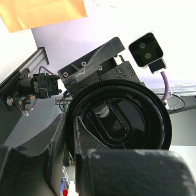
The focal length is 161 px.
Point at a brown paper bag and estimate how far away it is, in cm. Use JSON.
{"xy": [39, 12], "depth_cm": 48.3}
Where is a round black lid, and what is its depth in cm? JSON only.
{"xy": [120, 118], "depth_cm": 14.6}
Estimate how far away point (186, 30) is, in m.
0.639
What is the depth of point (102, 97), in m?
0.148
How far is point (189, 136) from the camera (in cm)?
168.8
